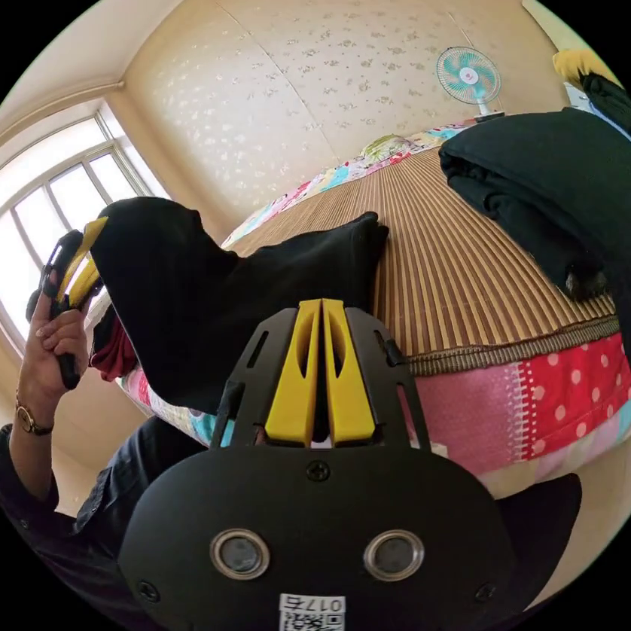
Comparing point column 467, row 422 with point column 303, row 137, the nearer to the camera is point column 467, row 422.
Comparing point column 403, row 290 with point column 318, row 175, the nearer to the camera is point column 403, row 290.
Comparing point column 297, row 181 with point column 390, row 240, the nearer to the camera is point column 390, row 240.
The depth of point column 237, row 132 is 5.2 feet.
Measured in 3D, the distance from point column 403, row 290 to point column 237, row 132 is 8.1 feet.
